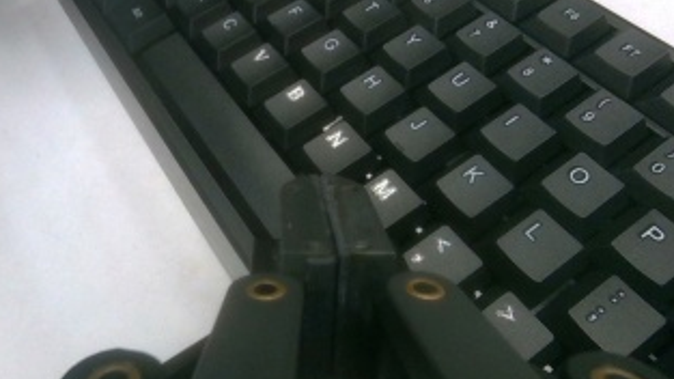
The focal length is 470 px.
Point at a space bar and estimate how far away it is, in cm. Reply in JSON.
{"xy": [248, 166], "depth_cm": 12.4}
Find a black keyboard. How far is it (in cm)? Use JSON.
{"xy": [364, 52], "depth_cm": 13.9}
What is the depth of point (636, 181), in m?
0.106
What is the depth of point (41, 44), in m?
0.184
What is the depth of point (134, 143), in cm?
15.5
